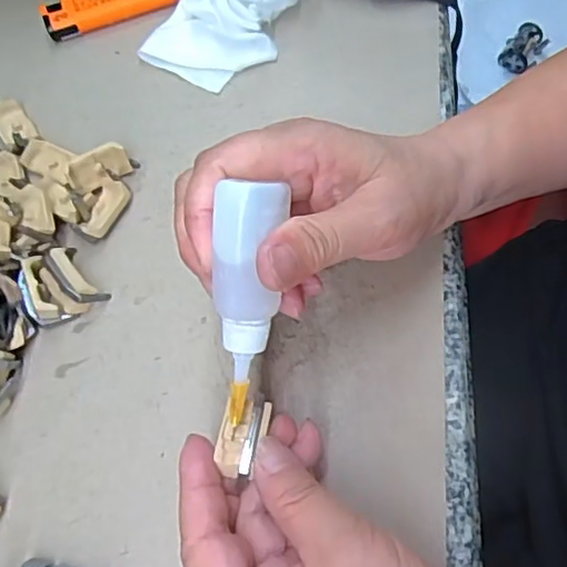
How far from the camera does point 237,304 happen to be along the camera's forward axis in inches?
9.02

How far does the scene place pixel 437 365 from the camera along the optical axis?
286mm

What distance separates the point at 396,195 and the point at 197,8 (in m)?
0.196

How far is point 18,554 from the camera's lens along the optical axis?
0.288 metres

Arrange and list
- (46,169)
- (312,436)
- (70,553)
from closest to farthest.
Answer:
(312,436)
(70,553)
(46,169)

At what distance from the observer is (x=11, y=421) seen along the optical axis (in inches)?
12.30

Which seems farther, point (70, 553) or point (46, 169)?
point (46, 169)

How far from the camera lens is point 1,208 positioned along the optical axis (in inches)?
13.03

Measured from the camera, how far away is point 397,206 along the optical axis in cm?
23.5

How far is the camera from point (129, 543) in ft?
0.923

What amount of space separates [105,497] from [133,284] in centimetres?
9.8

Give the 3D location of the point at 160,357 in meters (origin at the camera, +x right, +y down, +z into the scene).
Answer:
(-0.054, 0.034, 0.312)

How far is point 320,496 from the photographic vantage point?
0.230m

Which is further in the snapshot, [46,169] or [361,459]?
[46,169]

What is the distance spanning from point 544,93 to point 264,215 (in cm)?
16.6

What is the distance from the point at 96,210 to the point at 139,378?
90 mm

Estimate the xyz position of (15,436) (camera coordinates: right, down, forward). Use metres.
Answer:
(-0.115, 0.067, 0.310)

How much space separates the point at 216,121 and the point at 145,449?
17.6 cm

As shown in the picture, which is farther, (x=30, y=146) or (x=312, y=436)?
(x=30, y=146)

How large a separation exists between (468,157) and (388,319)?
8.5 cm

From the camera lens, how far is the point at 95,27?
39.5cm

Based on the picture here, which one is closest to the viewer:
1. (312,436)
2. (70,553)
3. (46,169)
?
(312,436)

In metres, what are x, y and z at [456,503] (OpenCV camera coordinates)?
(0.075, 0.093, 0.264)
